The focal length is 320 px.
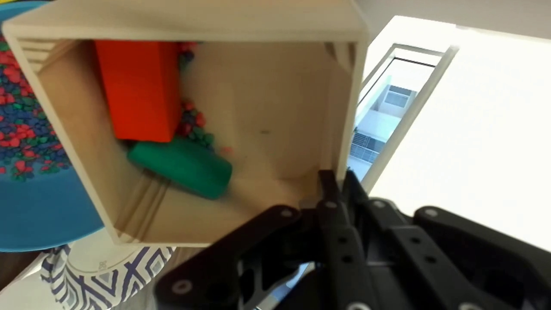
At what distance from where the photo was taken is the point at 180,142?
0.21 metres

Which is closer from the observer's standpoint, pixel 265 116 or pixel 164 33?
pixel 164 33

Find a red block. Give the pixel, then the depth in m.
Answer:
(137, 92), 0.170 m

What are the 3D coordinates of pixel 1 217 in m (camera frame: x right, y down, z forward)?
(-0.199, 0.044, 0.228)

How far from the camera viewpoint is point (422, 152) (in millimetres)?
1063

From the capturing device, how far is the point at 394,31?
1.49 m

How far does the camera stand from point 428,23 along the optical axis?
1.35m

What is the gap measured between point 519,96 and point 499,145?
0.746 feet

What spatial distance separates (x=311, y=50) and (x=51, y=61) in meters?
0.13

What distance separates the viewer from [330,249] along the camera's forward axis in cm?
9.3

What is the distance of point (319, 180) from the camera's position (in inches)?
6.14

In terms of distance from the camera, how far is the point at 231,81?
20.3 centimetres

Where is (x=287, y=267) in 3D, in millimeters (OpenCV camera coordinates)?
(4, 43, 123)

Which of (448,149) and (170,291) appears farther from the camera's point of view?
(448,149)

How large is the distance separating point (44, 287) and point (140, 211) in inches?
7.70

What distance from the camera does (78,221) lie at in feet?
0.86

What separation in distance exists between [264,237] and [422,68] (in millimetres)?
1652

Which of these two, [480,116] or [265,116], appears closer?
[265,116]
